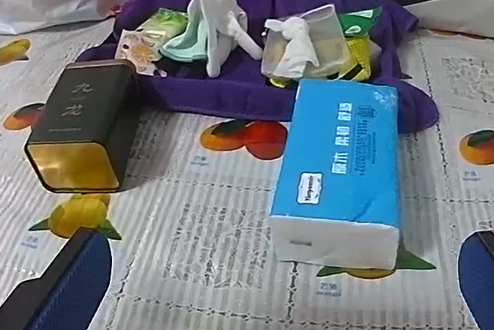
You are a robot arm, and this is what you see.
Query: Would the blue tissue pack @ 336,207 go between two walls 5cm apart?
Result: No
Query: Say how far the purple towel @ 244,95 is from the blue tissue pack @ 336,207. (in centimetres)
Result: 17.8
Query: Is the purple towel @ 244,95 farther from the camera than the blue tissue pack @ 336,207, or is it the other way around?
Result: purple towel
